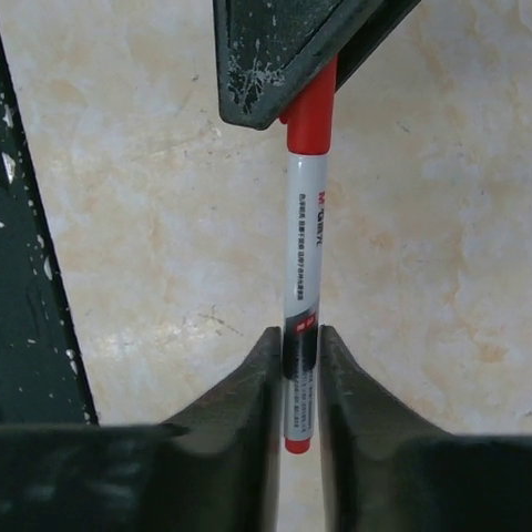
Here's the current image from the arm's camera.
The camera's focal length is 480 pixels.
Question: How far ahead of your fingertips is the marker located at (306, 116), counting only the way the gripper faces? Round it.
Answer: 2 cm.

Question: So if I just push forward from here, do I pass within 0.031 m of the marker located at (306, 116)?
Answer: No.

